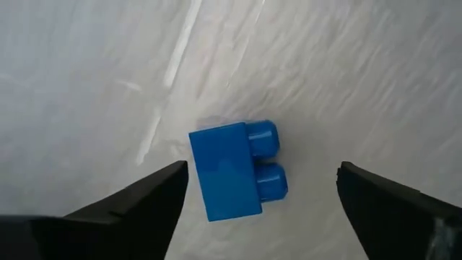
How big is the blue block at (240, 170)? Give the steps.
Real span ≈ 6.3 cm
Edges: (231, 124), (249, 214)
Span in pixels = sqrt((249 - 231)^2 + (214 - 124)^2) = 92 px
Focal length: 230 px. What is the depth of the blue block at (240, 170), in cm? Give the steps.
Distance = focal length * real span / span in pixels = 230 * 6.3 / 92 = 15.8 cm
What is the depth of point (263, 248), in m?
0.197
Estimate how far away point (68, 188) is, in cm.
19.4
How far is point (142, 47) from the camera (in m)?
0.179
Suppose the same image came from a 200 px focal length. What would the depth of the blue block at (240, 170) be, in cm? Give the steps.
Distance = focal length * real span / span in pixels = 200 * 6.3 / 92 = 13.7 cm
